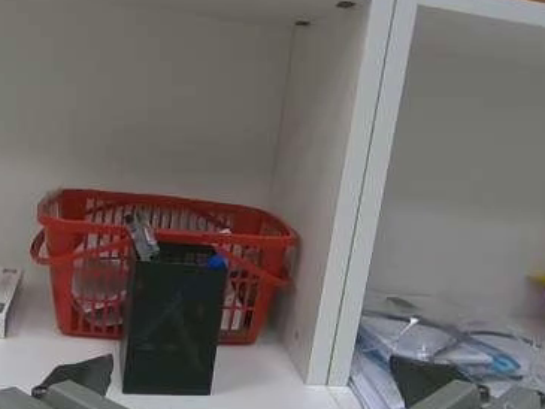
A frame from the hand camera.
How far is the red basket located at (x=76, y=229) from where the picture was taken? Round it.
19 inches
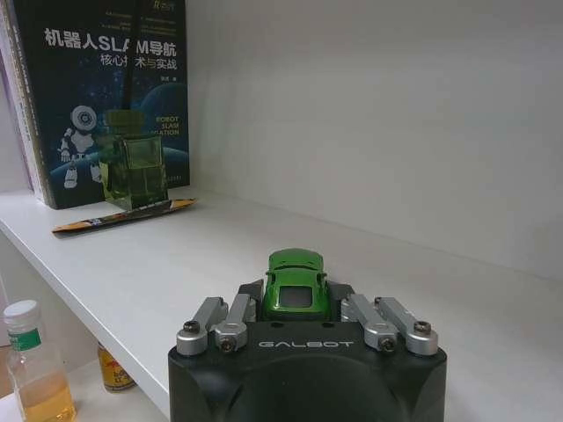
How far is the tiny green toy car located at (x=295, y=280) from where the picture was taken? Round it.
8 inches
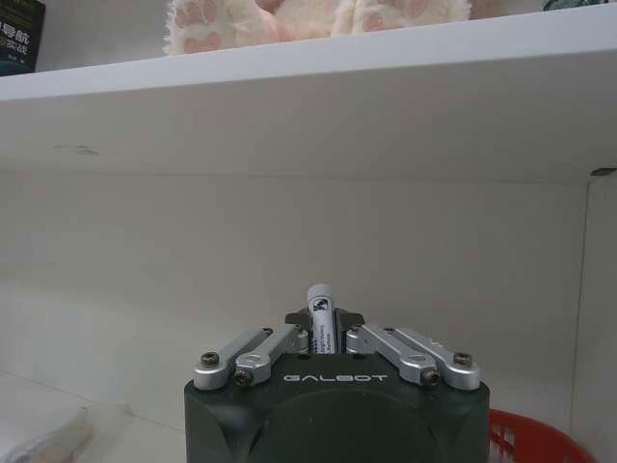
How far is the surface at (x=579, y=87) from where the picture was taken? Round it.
6 inches
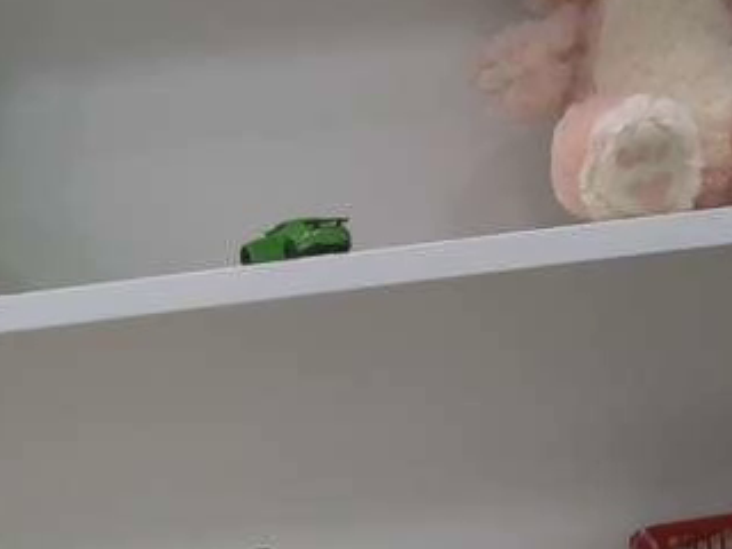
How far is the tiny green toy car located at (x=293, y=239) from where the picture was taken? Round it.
20 inches
